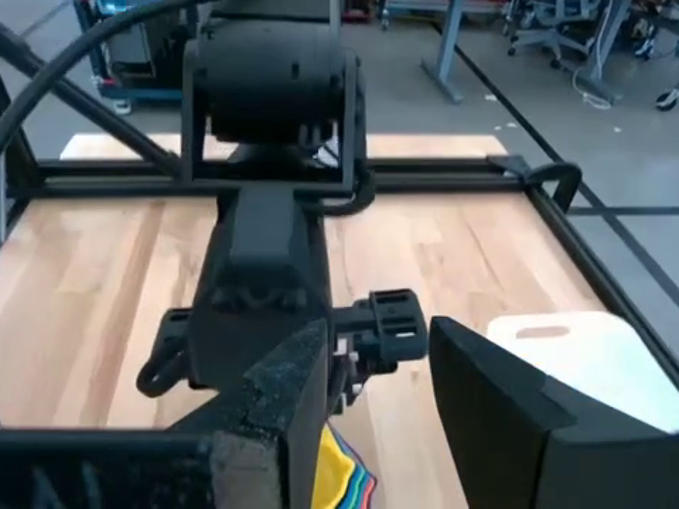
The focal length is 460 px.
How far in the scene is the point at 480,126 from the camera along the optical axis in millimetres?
2743

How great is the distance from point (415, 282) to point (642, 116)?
3.250 m

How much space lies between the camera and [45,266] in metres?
0.523

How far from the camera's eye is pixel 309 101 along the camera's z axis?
0.661ft

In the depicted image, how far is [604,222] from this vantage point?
2120mm

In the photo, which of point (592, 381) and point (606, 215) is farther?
point (606, 215)

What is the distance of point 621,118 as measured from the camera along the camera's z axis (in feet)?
9.760

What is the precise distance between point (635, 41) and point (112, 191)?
4.551 metres

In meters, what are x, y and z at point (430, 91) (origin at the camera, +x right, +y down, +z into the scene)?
(0.608, -1.093, 3.072)

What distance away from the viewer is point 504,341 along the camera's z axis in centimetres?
41.6

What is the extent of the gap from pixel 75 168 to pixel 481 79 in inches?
125.87

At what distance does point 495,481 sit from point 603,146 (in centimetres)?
308.5

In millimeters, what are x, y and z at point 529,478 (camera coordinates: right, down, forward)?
(26, 30, 62)

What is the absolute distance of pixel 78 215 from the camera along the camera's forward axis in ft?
1.958

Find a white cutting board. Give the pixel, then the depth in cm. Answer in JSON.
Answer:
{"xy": [584, 352], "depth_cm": 43.0}

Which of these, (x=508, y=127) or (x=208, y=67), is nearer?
(x=208, y=67)

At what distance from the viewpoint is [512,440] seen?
66mm

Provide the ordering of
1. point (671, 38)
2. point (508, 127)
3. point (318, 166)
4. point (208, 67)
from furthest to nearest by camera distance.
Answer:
point (671, 38) → point (508, 127) → point (318, 166) → point (208, 67)
